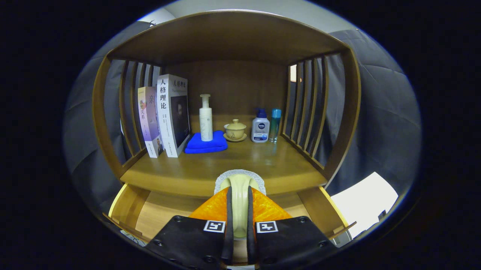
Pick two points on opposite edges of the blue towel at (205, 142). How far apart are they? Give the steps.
Real size ≈ 12.1 cm
Edges: (187, 144), (226, 140)
Apparent size = √((226 - 187)² + (144 - 140)²) = 39 px
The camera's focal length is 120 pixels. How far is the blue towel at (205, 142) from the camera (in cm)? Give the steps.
Depth = focal length · real size / apparent size = 120 · 12.1 / 39 = 37.2 cm
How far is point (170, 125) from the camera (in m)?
0.27
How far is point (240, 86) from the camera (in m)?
0.43
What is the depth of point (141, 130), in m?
0.28
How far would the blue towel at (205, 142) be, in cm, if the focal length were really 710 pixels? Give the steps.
Depth = focal length · real size / apparent size = 710 · 12.1 / 39 = 220.3 cm
